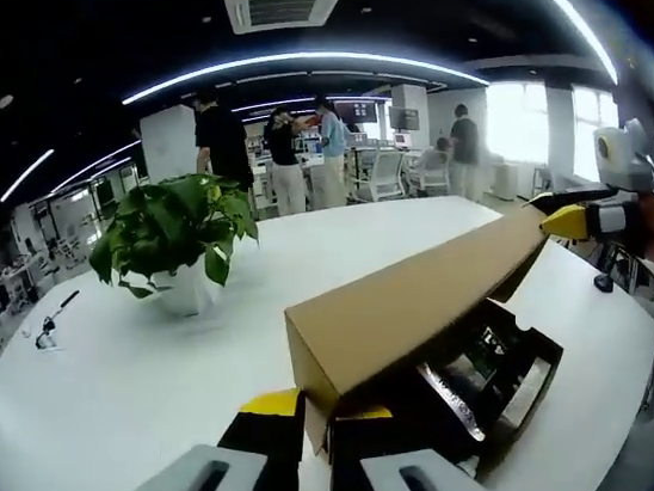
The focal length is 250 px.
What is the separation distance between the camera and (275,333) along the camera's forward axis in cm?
41.4

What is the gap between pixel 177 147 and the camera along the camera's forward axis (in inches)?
173.18

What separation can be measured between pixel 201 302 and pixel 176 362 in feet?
0.497

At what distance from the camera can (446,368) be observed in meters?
0.226

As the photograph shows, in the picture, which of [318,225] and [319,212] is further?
[319,212]

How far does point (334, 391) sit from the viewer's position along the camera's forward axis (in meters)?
0.067

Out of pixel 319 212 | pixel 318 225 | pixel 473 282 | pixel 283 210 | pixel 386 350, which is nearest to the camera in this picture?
pixel 386 350

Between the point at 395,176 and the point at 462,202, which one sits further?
the point at 395,176

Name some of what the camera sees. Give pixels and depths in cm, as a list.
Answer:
- shoe box (494, 376): 21.3 cm
- cardboard lid (414, 302): 9.6 cm
- potted plant (176, 232): 33.7 cm

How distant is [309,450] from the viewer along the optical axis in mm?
218

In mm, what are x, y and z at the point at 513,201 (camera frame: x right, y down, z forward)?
(3293, -879, 3510)

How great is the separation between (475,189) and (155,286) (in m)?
3.940

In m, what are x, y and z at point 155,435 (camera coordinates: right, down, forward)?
(-0.243, 0.260, 0.215)

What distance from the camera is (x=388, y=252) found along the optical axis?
0.656 meters

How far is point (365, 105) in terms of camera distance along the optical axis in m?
2.954

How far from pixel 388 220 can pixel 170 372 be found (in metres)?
0.802

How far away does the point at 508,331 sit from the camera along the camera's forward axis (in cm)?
25.3

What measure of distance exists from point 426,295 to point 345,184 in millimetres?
3067
